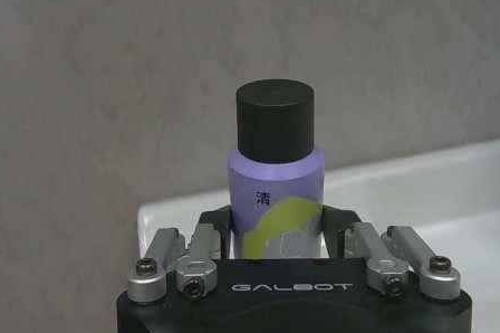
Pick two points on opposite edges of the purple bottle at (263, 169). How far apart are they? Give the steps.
True size: about 4.1 cm
Opposite edges: (229, 169), (324, 169)
Size in pixels = 324 - 229 = 95 px
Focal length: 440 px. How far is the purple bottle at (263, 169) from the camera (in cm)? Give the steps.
Depth = focal length * true size / size in pixels = 440 * 4.1 / 95 = 19.0 cm
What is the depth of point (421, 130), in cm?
44.0
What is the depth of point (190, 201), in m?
0.41
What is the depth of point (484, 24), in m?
0.42
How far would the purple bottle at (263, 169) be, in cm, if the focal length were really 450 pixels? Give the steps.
Depth = focal length * true size / size in pixels = 450 * 4.1 / 95 = 19.4 cm
